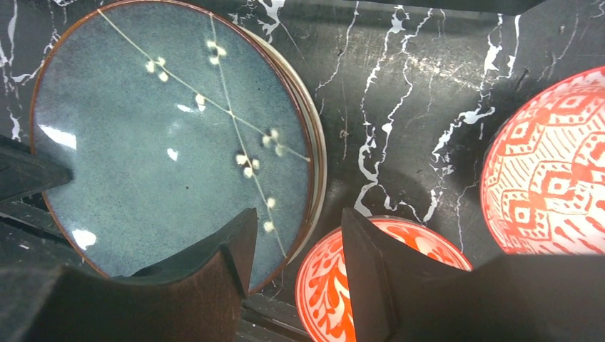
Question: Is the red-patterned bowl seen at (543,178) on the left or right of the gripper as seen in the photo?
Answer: Hmm, right.

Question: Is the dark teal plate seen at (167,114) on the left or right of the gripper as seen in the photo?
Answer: Hmm, left.

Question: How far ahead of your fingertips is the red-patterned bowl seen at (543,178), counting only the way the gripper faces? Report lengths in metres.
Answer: Close to 0.043 metres.

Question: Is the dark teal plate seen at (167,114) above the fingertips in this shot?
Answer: Yes.

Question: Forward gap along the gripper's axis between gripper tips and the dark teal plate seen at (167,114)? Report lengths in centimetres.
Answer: Around 9.1 centimetres forward.

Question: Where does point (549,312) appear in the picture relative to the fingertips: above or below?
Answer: Point (549,312) appears below the fingertips in the picture.

